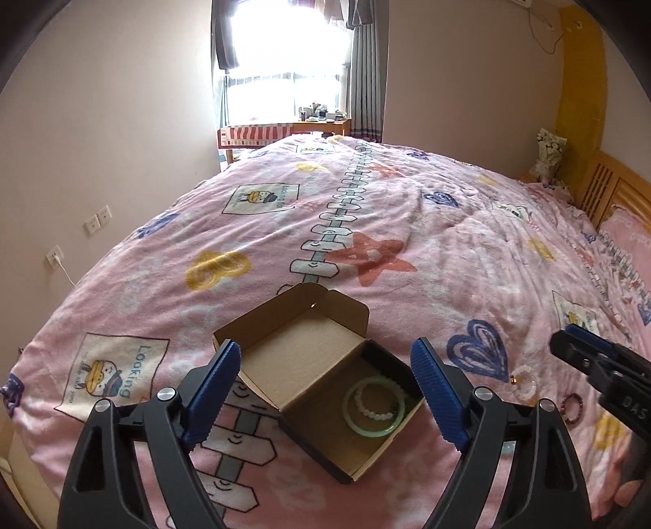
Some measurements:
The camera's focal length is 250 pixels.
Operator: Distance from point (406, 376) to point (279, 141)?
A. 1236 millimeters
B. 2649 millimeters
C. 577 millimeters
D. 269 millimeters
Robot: A
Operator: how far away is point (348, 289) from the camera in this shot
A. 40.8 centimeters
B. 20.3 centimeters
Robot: A
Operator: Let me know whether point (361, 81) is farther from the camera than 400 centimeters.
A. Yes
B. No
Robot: B
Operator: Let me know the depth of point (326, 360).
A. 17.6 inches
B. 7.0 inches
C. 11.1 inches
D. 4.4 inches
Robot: C
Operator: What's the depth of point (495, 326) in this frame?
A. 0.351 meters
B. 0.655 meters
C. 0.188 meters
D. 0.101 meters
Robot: A
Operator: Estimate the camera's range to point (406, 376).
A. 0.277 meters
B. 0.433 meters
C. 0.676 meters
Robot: A
